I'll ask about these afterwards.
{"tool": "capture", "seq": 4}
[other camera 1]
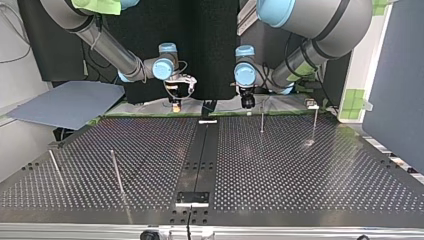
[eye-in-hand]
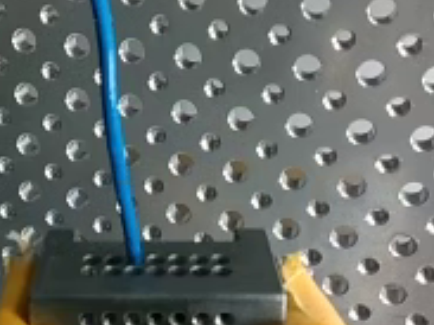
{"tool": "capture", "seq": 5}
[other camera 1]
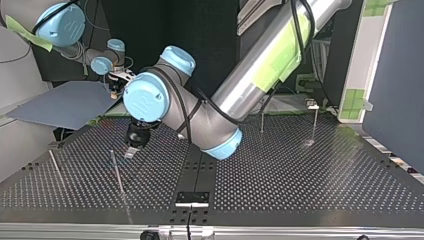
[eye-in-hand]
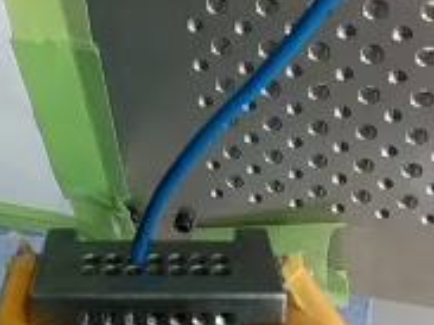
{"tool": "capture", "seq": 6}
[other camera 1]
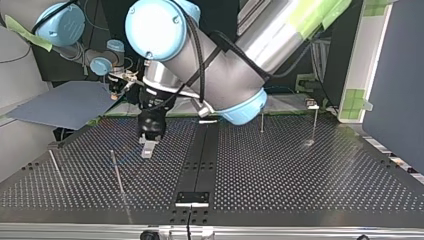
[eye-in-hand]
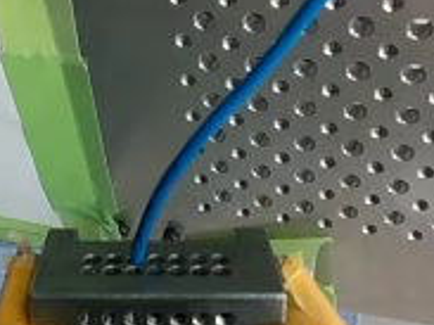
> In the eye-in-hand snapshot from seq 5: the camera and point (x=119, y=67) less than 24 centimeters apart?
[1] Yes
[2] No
2
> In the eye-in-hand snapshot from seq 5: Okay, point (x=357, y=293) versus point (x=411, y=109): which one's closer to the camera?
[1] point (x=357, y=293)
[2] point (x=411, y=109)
2
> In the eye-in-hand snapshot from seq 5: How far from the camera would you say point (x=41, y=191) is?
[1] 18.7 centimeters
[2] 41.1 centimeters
2
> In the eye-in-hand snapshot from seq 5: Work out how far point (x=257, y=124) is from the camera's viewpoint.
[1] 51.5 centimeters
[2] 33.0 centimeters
2
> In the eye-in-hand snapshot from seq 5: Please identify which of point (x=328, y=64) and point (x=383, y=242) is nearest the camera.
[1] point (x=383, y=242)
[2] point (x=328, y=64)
2
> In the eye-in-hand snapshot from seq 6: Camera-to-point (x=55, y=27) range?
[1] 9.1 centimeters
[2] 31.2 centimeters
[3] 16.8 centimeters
2
